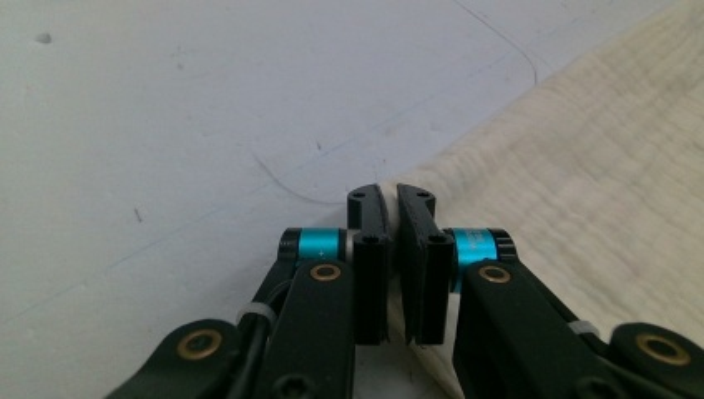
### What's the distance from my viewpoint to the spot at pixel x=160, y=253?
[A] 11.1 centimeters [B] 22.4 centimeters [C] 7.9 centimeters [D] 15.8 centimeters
A

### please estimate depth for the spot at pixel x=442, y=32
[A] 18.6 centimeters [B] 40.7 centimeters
A

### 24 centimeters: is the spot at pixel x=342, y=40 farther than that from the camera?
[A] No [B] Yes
A

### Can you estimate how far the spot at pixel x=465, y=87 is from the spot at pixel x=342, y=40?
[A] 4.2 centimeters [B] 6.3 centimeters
B

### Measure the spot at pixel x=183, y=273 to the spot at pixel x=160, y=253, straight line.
1.0 centimeters

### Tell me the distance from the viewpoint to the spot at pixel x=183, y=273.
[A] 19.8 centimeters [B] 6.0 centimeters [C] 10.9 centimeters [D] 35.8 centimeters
C

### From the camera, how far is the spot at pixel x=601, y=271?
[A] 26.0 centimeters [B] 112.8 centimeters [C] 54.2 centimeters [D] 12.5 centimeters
D

